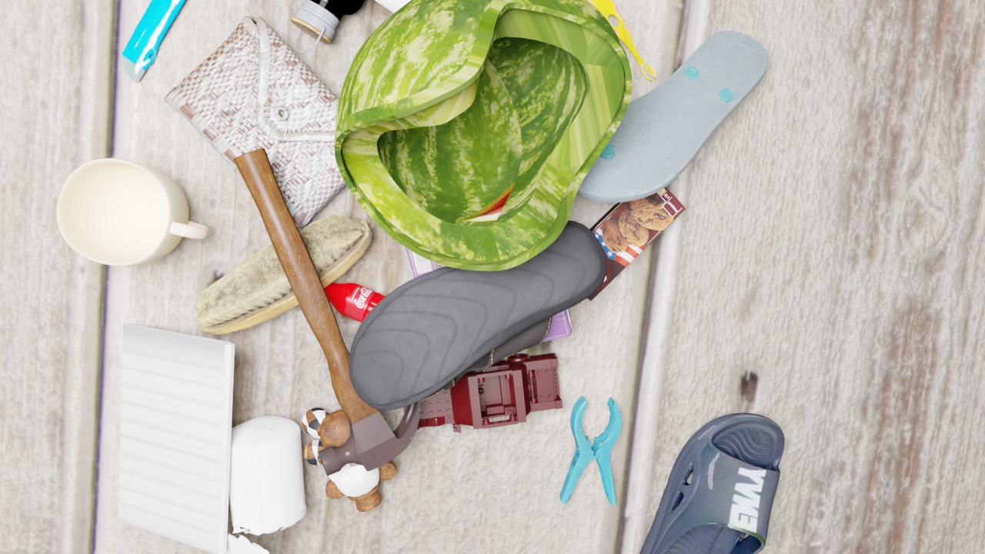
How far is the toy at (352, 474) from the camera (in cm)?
74.0
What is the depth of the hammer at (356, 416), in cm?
67.2
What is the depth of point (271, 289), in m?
0.684
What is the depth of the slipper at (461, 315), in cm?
67.4
